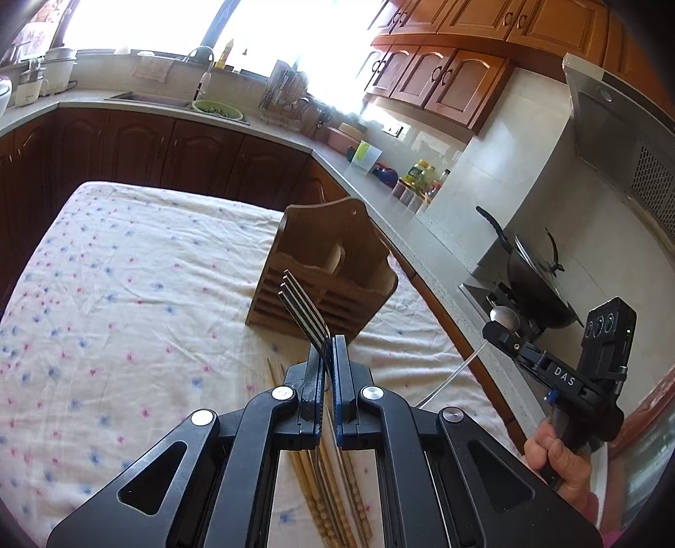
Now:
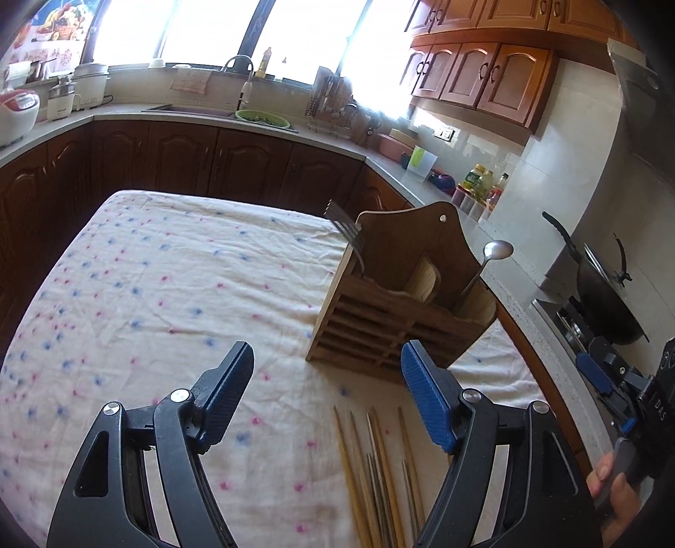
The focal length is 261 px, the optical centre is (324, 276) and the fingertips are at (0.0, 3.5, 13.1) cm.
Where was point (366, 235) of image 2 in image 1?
[291, 225]
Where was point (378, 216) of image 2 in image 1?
[302, 209]
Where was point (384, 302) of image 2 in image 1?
[300, 274]
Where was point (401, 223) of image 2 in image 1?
[320, 215]
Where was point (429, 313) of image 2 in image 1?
[337, 283]
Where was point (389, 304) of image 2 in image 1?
[304, 275]
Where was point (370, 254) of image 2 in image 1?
[293, 239]
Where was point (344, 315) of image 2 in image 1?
[273, 285]
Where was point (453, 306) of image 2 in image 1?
[362, 280]
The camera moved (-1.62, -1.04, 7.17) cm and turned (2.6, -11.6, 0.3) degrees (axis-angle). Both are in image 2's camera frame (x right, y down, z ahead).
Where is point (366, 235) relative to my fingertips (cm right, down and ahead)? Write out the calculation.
Match in image 1: (291, 225)
Lens distortion: too large to triangulate
Depth ≈ 23.5 cm
Right of the camera = (x - centre x) × depth / focal length = (366 - 324) × 23.5 / 261 = 3.8 cm
Down from the camera = (y - centre y) × depth / focal length = (235 - 276) × 23.5 / 261 = -3.7 cm
From the fingertips = (right, down, depth) - fingertips = (3.8, -3.7, 23.5) - (0.0, 3.5, 13.1) = (3.8, -7.2, 10.4) cm
Between the fingers? no
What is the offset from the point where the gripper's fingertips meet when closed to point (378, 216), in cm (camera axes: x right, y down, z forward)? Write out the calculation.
Match in image 1: (302, 209)
Lens distortion: too large to triangulate
Depth ≈ 22.6 cm
Right of the camera ≈ 4.8 cm
Down from the camera ≈ -5.4 cm
From the fingertips = (right, down, depth) - fingertips = (4.8, -5.4, 22.6) - (0.0, 3.5, 13.1) = (4.8, -8.9, 9.5) cm
Between the fingers? no
